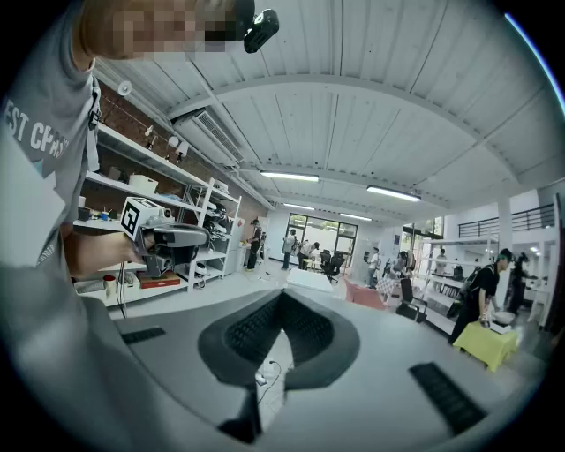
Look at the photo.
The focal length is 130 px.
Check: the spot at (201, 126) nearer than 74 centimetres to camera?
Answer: Nope
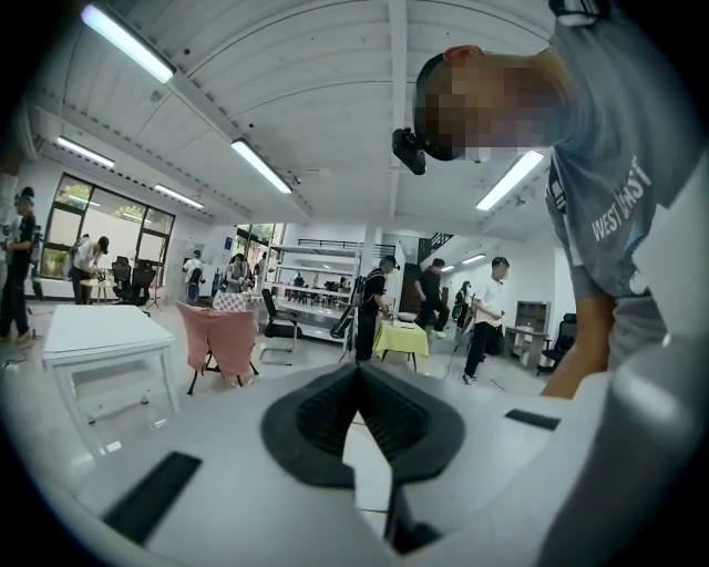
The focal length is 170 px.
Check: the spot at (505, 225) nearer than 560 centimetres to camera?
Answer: Yep
